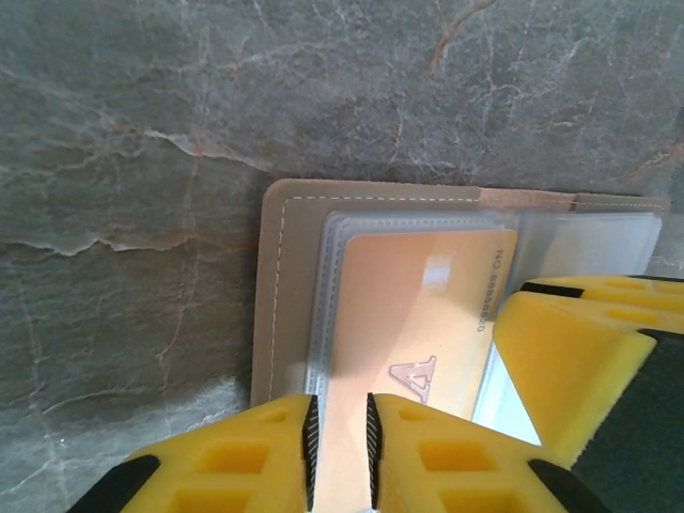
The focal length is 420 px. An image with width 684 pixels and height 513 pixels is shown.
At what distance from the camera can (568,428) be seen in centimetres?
9.0

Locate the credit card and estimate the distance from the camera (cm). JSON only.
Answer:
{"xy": [416, 310], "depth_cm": 10.6}

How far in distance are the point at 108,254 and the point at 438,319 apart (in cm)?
7.9

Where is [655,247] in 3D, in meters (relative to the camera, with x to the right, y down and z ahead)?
(0.134, -0.004, 0.175)

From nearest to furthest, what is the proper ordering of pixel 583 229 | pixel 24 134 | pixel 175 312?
pixel 24 134 < pixel 175 312 < pixel 583 229

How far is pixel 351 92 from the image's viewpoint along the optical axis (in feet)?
0.290

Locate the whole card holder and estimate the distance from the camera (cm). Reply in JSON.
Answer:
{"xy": [280, 289], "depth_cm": 9.0}

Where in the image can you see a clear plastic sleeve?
(327, 322)

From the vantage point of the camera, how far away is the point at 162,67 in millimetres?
71

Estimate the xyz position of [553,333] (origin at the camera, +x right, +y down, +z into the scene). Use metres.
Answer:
(0.051, 0.018, 0.098)

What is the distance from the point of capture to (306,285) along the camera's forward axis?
0.302 ft

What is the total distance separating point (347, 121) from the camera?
0.296 feet

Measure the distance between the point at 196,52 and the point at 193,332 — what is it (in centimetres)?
5.5

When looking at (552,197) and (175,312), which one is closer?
(175,312)

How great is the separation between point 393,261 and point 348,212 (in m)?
0.016

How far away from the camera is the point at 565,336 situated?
0.095 meters

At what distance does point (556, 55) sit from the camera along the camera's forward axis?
0.367 feet

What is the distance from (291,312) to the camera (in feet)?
0.305

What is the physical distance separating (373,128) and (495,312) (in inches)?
2.57

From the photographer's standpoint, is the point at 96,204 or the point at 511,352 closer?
the point at 96,204
